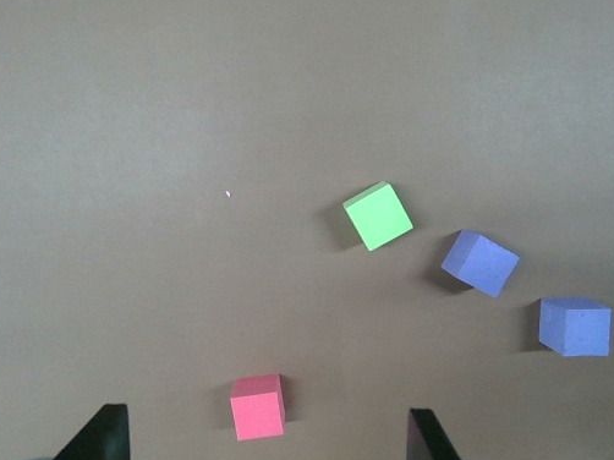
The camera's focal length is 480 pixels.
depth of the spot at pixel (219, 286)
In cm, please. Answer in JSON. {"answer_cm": 63.1}
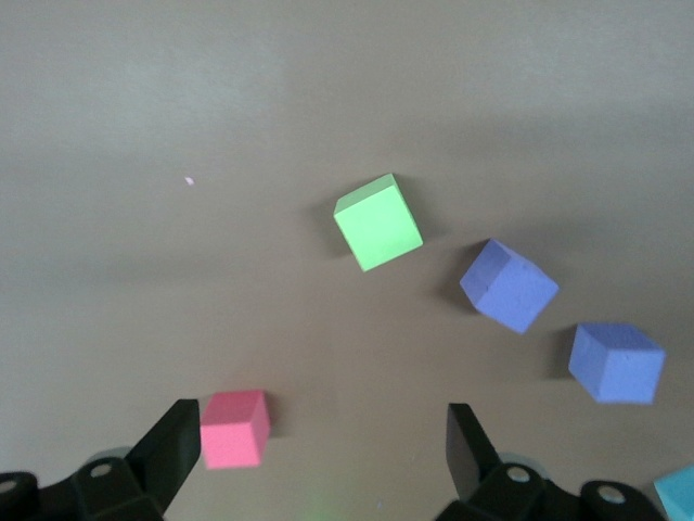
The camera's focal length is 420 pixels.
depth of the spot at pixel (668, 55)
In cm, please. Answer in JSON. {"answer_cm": 37.8}
